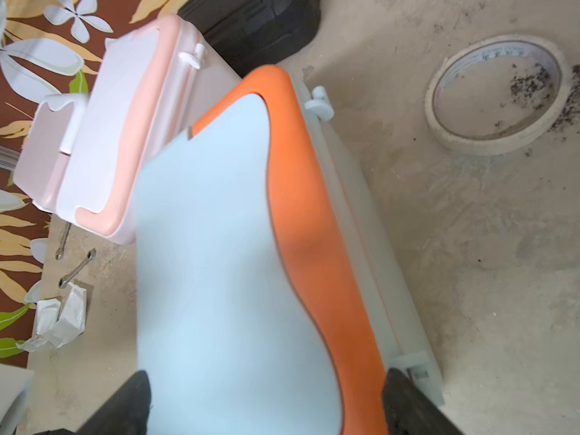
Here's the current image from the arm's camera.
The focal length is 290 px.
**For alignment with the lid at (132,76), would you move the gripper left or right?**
Left.

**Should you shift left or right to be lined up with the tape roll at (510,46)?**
Right.

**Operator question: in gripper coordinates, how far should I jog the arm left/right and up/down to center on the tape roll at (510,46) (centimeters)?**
Right 19.8 cm / up 10.2 cm.

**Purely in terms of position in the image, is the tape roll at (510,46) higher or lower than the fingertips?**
Higher.

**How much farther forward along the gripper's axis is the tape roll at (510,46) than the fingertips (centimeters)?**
20.6 cm.

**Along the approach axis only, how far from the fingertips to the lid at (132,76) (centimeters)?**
25.5 cm.

